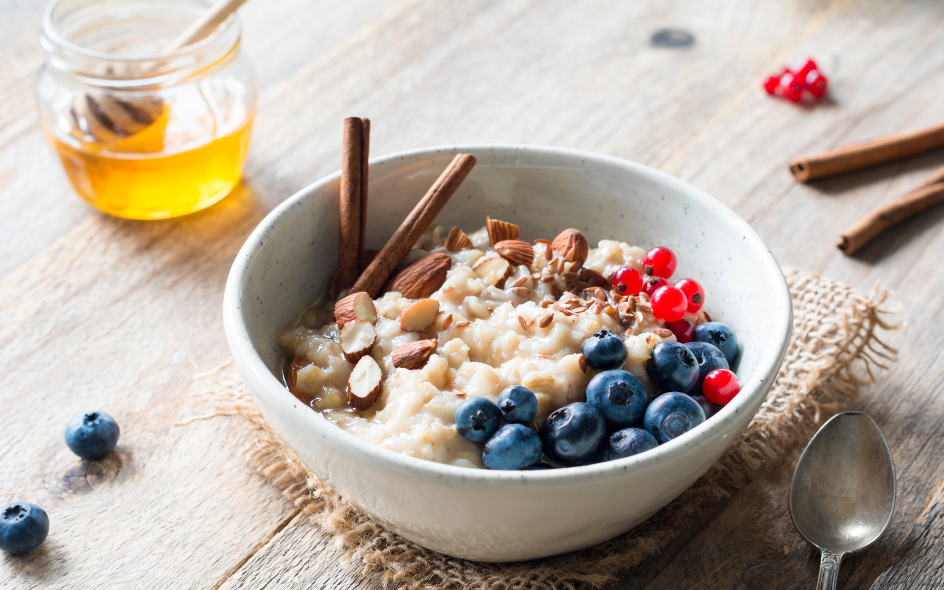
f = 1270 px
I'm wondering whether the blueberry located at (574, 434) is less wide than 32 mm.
yes
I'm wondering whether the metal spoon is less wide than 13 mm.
no
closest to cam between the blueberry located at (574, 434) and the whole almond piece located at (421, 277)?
blueberry
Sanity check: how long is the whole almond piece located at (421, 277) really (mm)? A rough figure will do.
20
